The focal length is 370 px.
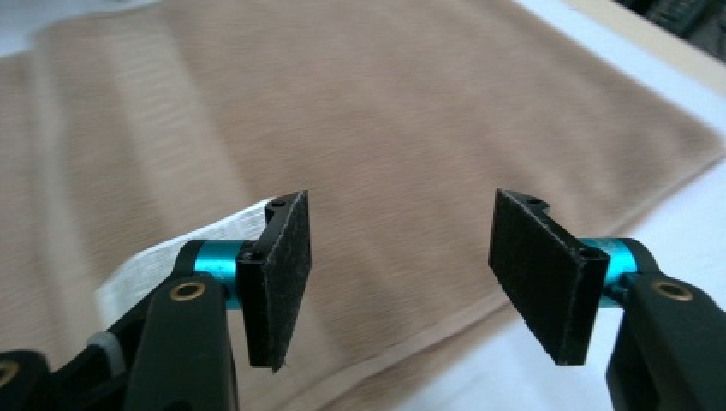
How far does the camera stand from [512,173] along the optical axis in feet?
0.718

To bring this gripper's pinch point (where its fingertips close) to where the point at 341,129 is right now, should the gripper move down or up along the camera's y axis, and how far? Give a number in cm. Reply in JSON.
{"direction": "up", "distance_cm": 5.5}

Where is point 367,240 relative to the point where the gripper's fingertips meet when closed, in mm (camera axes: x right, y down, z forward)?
(-6, 12, 82)

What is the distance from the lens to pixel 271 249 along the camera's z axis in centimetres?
7.5

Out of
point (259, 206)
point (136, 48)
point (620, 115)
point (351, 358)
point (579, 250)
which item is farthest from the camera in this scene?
point (136, 48)

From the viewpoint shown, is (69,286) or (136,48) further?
(136,48)

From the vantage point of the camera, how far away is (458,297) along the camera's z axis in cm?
17.8

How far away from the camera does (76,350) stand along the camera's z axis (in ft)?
0.539

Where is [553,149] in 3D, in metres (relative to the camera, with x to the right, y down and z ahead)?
(0.119, -0.034, 0.230)

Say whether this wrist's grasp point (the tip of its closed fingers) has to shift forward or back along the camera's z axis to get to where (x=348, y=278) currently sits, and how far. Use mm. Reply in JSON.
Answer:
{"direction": "forward", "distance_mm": 71}

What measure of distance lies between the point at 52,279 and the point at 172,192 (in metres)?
0.069

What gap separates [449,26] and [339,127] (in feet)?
0.469

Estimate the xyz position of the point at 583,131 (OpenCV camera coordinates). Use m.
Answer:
(0.143, -0.048, 0.239)

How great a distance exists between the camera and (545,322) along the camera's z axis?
3.09 inches

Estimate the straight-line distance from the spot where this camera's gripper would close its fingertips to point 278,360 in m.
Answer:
0.051

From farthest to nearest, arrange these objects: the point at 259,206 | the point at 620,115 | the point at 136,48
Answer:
the point at 136,48 → the point at 620,115 → the point at 259,206

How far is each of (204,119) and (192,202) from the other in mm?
67

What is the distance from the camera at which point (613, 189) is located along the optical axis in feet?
0.701

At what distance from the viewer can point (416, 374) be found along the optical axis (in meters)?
0.159

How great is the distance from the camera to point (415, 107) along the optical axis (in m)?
0.250

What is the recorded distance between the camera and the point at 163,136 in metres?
0.236

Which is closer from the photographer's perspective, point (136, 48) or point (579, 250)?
point (579, 250)

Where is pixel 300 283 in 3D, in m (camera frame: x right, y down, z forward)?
(-0.016, 0.020, 0.094)

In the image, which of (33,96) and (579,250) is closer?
(579,250)

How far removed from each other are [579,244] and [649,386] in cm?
2.6

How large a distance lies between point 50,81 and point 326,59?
0.649ft

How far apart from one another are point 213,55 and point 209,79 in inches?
1.13
